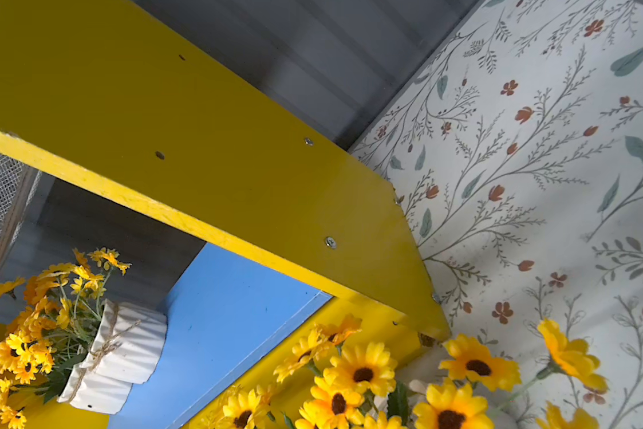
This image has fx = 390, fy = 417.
If the sunflower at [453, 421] were pushed a little toward the right edge of the frame, would it get farther from the centre?
=> yes
If someone accidentally deleted half the image and the sunflower vanished, which half went, left or right?
=> right
